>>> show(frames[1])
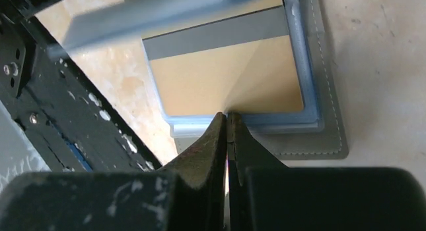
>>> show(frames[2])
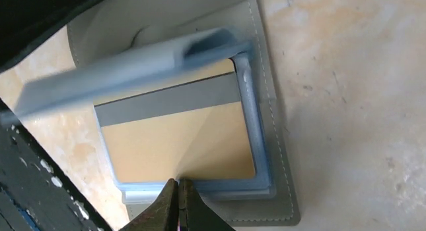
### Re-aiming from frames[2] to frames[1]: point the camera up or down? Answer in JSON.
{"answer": "down"}

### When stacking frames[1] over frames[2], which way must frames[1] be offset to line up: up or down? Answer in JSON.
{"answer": "down"}

